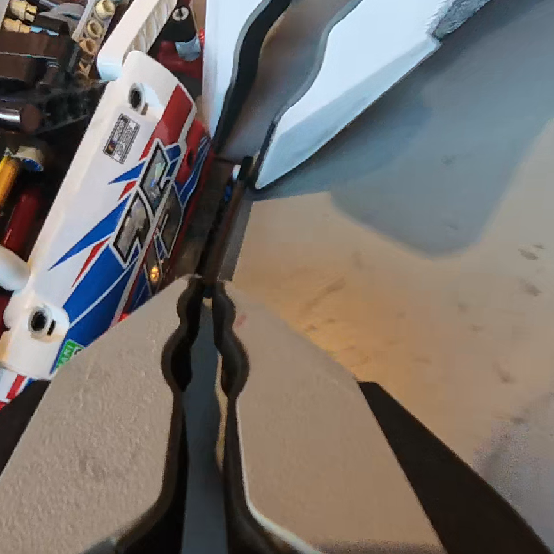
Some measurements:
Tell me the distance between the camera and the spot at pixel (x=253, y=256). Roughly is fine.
17cm
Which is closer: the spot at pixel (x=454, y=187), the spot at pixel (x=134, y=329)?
the spot at pixel (x=134, y=329)
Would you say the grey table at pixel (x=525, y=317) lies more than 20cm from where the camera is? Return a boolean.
false
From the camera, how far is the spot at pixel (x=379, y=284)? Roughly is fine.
16cm
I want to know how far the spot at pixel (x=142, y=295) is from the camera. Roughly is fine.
14cm
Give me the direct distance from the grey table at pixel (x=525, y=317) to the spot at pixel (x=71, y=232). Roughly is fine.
13cm
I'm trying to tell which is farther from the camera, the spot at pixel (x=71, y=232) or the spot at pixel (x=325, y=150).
the spot at pixel (x=325, y=150)
